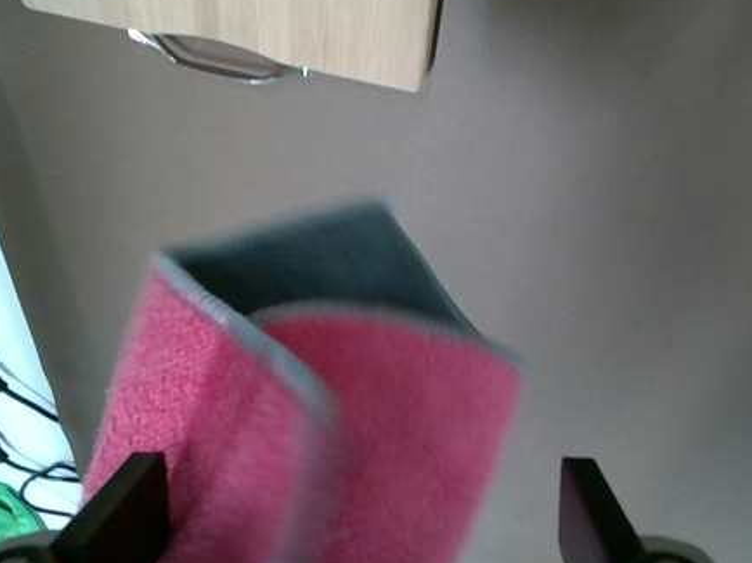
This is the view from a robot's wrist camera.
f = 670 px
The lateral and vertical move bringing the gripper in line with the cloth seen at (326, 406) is 0.8 cm to the left and 2.4 cm up.
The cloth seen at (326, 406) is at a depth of 14.1 cm.
